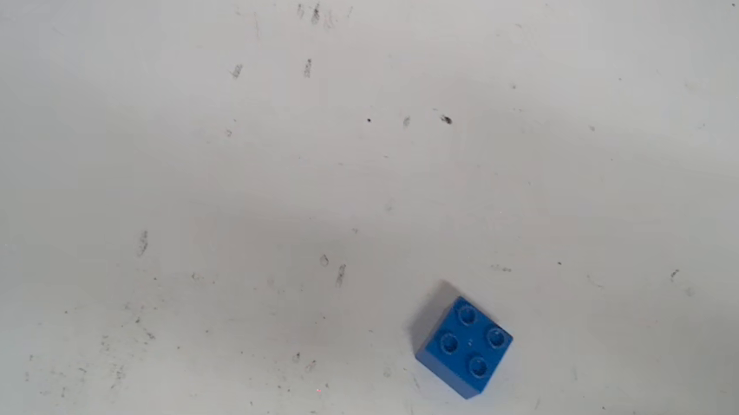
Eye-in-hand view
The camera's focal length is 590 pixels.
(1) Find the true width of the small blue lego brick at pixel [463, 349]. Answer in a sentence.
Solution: Measured across, the small blue lego brick at pixel [463, 349] comes to 3.1 cm.
